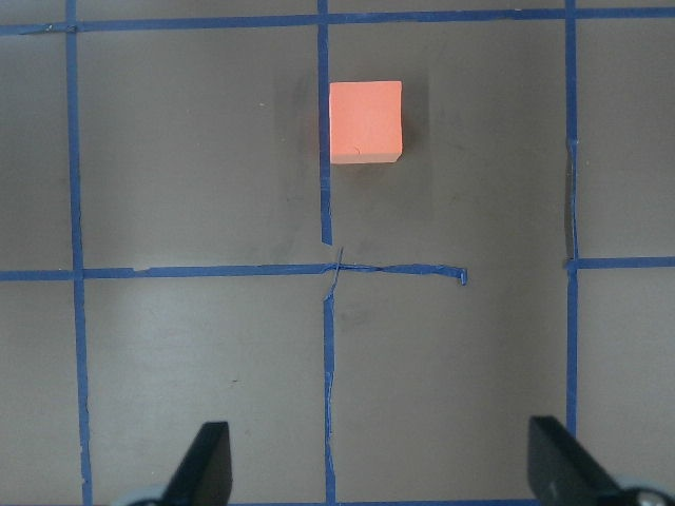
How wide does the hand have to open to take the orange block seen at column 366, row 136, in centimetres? Roughly 6.0 centimetres.
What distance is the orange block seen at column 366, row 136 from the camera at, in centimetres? Roughly 41.5 centimetres.
